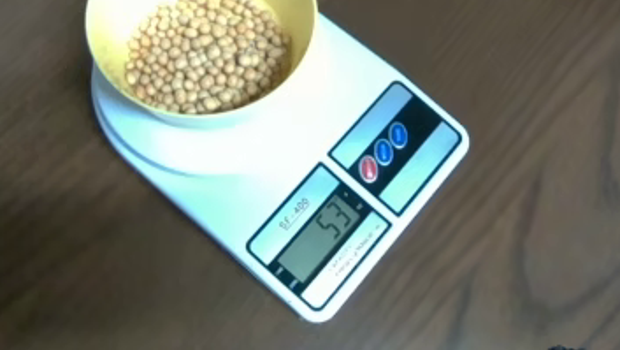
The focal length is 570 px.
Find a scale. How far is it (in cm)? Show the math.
Pixel: (304, 185)
Opposite edges: (192, 216), (347, 34)
Apparent span = √((347 − 192)² + (216 − 34)²) = 239 px
Physical span ≈ 14.9 cm
Distance = focal length × physical span / apparent span = 570 × 14.9 / 239 = 35.5 cm
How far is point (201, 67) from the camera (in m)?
0.32
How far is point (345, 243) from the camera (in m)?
0.32
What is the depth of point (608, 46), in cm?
38.6
